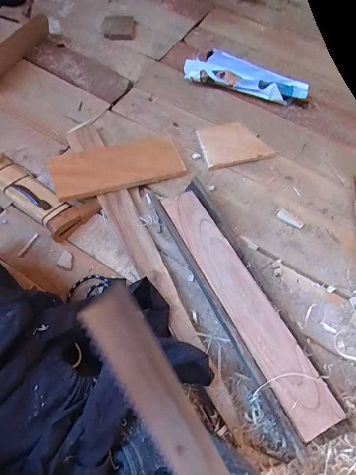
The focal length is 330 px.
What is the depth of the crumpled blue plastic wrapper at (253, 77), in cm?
71.9
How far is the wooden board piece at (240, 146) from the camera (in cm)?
65.2
